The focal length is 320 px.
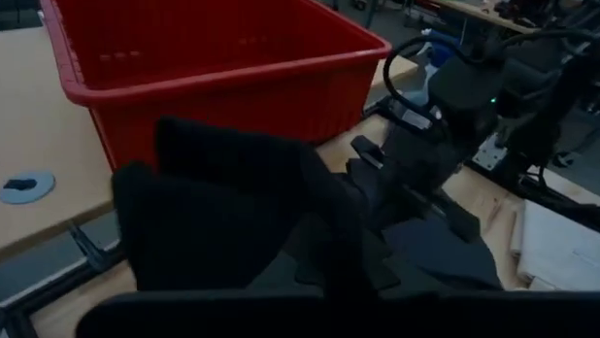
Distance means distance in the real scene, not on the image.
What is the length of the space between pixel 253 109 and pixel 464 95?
330 millimetres

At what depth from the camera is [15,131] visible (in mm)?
591

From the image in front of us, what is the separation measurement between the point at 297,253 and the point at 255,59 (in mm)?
837

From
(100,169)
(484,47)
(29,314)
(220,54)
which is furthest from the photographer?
(220,54)

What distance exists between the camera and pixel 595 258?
22.59 inches

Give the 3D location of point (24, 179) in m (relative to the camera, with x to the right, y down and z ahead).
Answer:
(-0.454, 0.017, 0.517)

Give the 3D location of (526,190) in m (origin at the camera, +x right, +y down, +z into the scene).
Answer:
(0.531, 0.051, 0.724)

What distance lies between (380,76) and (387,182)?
0.73m

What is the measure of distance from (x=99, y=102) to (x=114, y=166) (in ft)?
0.45

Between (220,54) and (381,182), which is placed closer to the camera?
(381,182)

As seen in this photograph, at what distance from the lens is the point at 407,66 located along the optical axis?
1110mm

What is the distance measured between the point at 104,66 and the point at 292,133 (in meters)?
0.40

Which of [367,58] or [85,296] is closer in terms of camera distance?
[85,296]

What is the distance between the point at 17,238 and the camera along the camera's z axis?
446 millimetres

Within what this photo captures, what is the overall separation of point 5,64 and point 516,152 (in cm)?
119.9

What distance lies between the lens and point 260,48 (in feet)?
2.74

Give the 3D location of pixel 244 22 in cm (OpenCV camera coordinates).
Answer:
(-13.7, -35.8, 77.5)

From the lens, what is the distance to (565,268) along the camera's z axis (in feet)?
1.81

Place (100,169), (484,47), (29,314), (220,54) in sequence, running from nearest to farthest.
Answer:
(484,47) → (29,314) → (100,169) → (220,54)

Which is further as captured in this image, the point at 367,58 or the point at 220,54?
the point at 220,54

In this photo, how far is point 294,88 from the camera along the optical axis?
55.0 centimetres

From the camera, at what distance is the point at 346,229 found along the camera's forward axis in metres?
0.09

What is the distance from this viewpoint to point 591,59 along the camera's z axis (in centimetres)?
47.6
